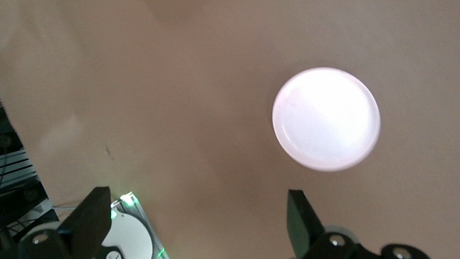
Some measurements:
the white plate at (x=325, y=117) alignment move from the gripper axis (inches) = 8.1 right; 1.6 down
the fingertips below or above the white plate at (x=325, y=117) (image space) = below
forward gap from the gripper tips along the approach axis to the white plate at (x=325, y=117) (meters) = 0.387
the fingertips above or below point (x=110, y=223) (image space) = above
